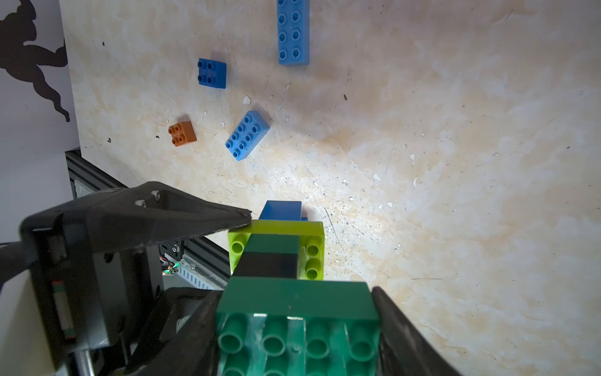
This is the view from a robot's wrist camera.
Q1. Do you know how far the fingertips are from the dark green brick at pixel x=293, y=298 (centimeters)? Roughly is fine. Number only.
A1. 1

